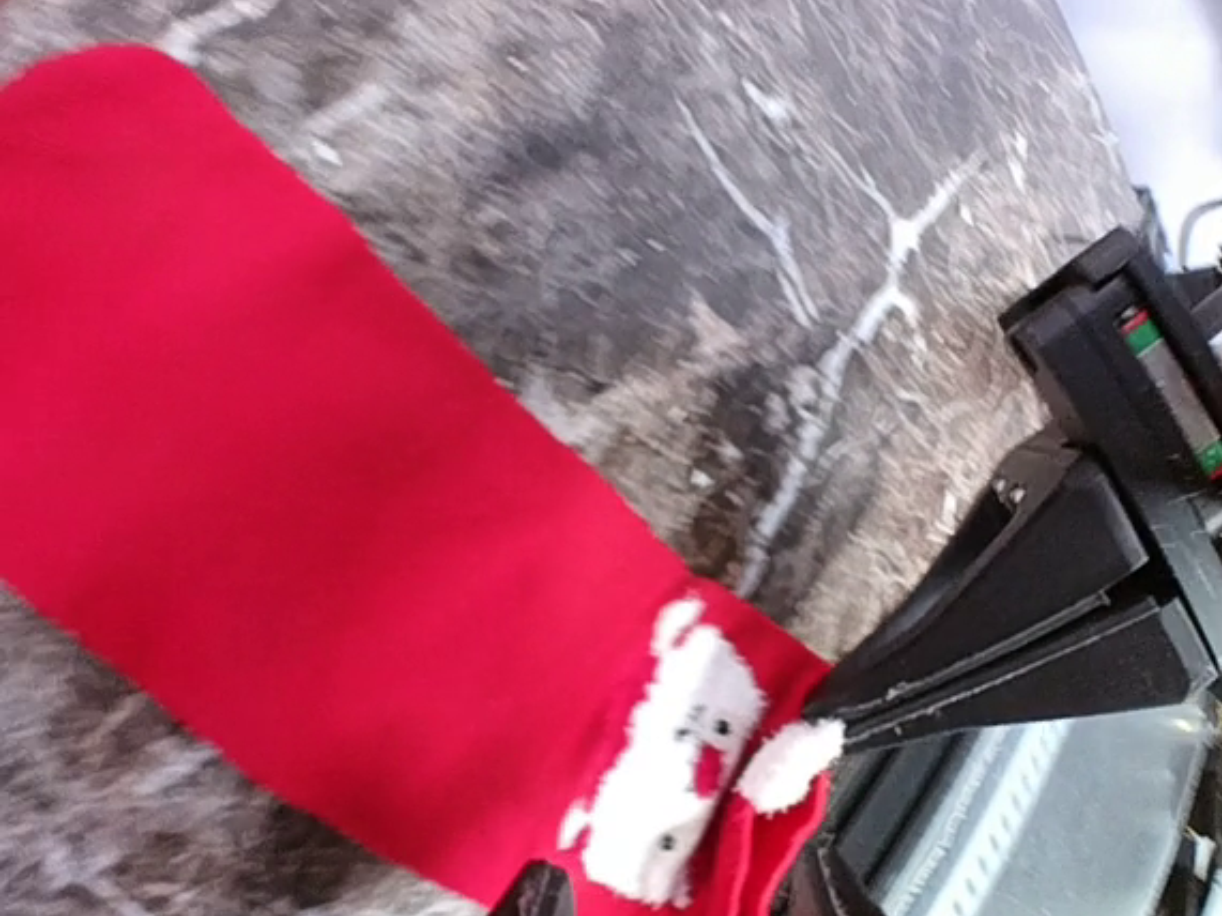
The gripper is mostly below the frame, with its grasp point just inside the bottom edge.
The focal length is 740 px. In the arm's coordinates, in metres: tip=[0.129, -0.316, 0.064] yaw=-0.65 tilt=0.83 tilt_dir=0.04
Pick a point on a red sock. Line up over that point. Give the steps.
Red sock: at (279, 497)
Where the gripper would land: (509, 792)
Error right in the picture ≈ -0.040 m
Error up in the picture ≈ 0.054 m
Picture right, in the arm's axes = (cos(yaw), sin(yaw)) = (cos(-0.65), sin(-0.65)) = (0.796, -0.605)
Picture up, in the arm's axes = (-sin(yaw), cos(yaw)) = (0.605, 0.796)
Move = error right × picture right + error up × picture up = -0.040 × (0.796, -0.605) + 0.054 × (0.605, 0.796) = (0.001, 0.067) m
New position = tip + move = (0.129, -0.316) + (0.001, 0.067) = (0.130, -0.249) m
Distance to move = √(0.001² + 0.067²) = 0.067 m
Lined up before moving (within 0.02 m)? 0.067 ≥ 0.02, so no
